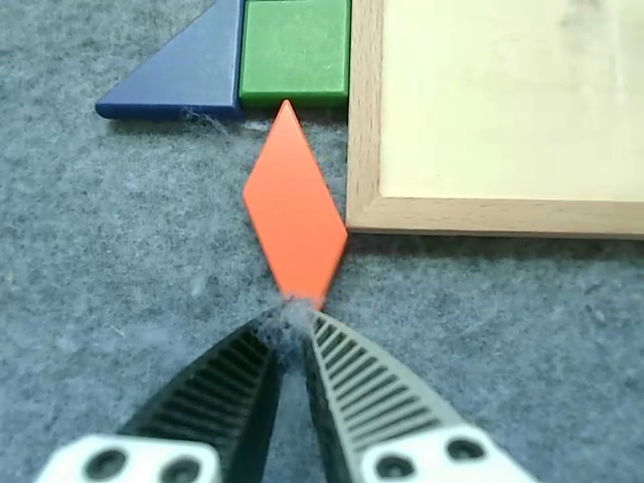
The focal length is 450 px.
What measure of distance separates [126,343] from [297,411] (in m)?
0.056

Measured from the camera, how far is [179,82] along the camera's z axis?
0.472 feet

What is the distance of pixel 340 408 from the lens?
88 mm

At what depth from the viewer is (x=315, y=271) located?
13.0 cm

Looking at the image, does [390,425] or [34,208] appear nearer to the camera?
[390,425]

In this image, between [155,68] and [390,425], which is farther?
[155,68]

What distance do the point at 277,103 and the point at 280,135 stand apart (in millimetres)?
12

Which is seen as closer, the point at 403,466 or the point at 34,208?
the point at 403,466

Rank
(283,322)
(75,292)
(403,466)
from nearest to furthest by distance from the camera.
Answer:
(403,466), (283,322), (75,292)

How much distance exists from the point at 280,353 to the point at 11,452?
0.091 meters

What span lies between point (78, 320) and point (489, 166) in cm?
13.5

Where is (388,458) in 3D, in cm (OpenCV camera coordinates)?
(1.0, 3.4, 7.2)

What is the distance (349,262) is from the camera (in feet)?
0.456

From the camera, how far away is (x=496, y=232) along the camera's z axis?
0.436 feet

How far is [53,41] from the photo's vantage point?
15.8 cm

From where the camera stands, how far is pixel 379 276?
13.8 cm

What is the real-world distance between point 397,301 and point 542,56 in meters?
0.088

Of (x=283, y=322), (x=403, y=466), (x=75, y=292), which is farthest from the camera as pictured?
(x=75, y=292)

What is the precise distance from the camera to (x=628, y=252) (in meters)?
0.135

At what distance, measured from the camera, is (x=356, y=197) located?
133 mm

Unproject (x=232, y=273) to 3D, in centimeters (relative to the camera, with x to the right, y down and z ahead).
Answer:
(-2.8, 1.0, 14.0)

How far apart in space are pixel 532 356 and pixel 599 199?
5.0 centimetres

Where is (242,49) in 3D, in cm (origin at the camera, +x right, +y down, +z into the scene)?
(-2.6, -6.1, 14.5)
